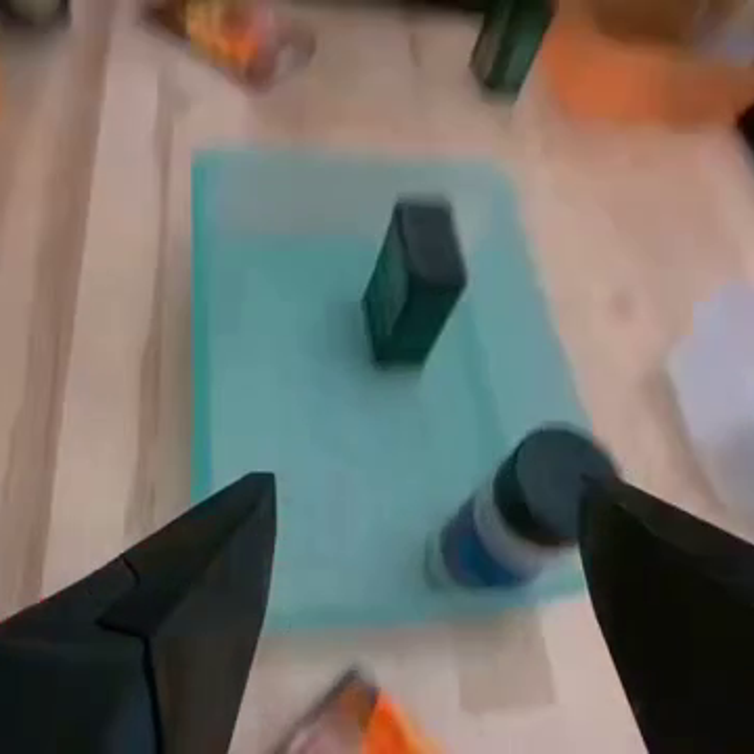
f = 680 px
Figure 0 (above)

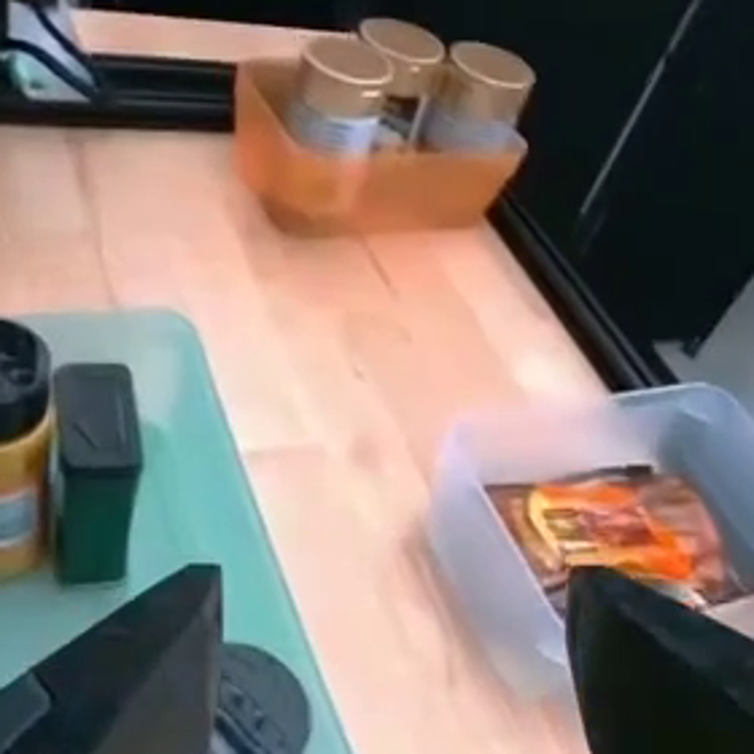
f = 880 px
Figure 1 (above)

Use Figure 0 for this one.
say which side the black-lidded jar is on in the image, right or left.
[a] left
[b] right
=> [b]
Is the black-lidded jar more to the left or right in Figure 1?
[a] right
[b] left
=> [b]
